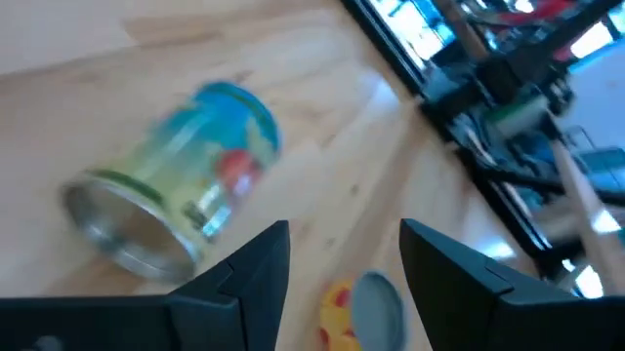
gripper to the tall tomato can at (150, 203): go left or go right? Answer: It's left for the tall tomato can at (150, 203).
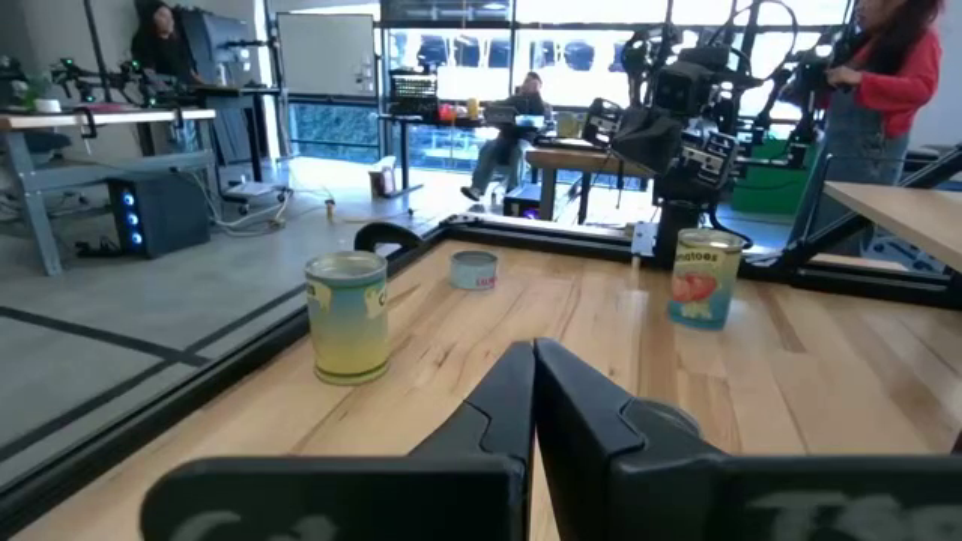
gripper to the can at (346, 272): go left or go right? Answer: It's left for the can at (346, 272).
